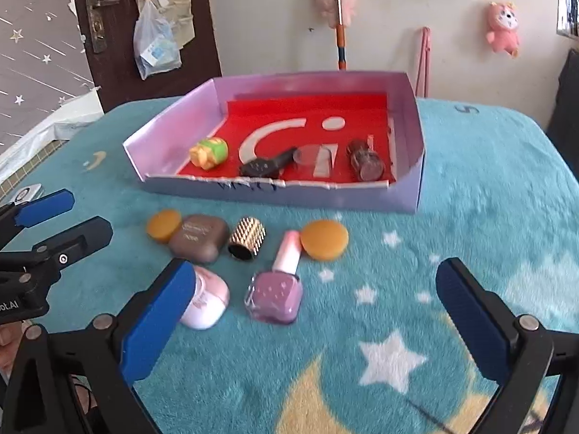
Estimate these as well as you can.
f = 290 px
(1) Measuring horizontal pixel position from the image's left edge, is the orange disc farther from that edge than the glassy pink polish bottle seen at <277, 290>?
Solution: no
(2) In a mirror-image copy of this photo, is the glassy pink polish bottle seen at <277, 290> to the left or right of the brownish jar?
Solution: right
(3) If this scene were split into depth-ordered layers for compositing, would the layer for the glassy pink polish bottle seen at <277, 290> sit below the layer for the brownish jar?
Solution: no
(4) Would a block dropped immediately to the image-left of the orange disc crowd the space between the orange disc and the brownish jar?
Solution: no
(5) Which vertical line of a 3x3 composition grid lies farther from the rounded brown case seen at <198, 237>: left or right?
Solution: right
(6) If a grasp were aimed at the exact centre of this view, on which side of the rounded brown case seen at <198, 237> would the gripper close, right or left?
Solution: right
